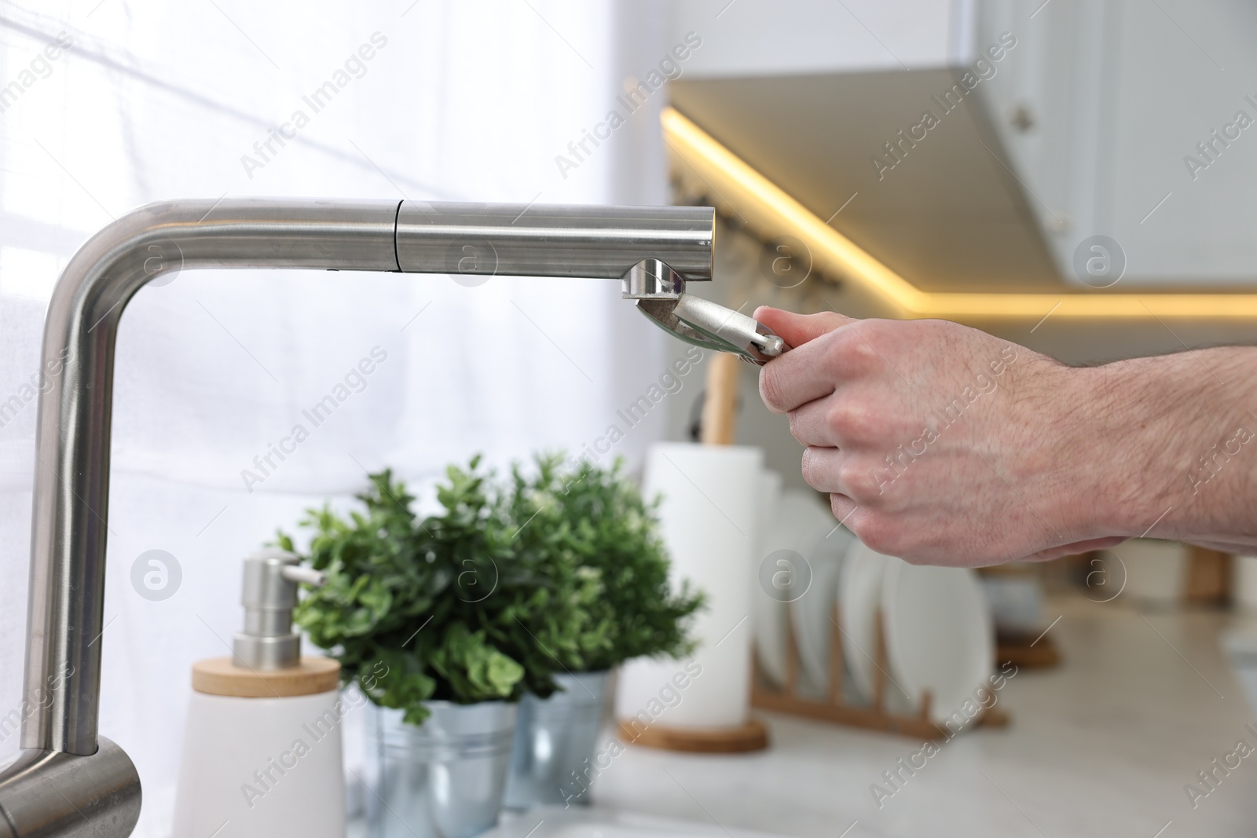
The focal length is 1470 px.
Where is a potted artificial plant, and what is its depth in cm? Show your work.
Location: (613, 623)
Edges: (565, 804), (617, 460)
Apparent span = sqrt((617 - 565)^2 + (804 - 460)^2) = 348 px
Physical span: about 23.9 cm
Distance = focal length * physical span / apparent span = 1470 * 23.9 / 348 = 101.0 cm
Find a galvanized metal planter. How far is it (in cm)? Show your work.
Location: (557, 743)
Edges: (527, 808), (588, 672)
Apparent span = sqrt((588 - 527)^2 + (808 - 672)^2) = 149 px
Physical span: about 10.0 cm
Distance = focal length * physical span / apparent span = 1470 * 10.0 / 149 = 98.7 cm
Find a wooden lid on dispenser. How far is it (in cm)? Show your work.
Location: (265, 678)
Edges: (192, 680), (339, 678)
Apparent span = sqrt((339 - 192)^2 + (680 - 678)^2) = 147 px
Physical span: about 7.3 cm
Distance = focal length * physical span / apparent span = 1470 * 7.3 / 147 = 73.0 cm
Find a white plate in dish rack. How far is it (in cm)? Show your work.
Location: (800, 539)
Edges: (764, 672), (802, 492)
Apparent span = sqrt((802 - 764)^2 + (672 - 492)^2) = 184 px
Physical span: about 19.0 cm
Distance = focal length * physical span / apparent span = 1470 * 19.0 / 184 = 151.8 cm
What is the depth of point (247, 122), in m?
0.85
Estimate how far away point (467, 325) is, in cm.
107.7
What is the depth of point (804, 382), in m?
0.68
